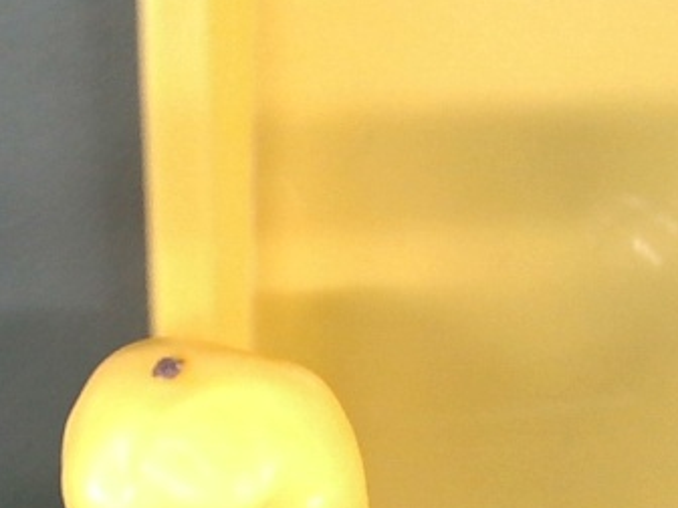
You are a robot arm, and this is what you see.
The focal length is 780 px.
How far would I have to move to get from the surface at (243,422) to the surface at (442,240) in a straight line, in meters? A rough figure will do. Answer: 0.11 meters.
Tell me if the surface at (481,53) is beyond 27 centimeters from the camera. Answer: No.
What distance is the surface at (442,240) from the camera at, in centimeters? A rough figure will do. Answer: 22 centimeters.
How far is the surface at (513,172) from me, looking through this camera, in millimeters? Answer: 219 millimeters.
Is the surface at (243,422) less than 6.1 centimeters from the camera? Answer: No.
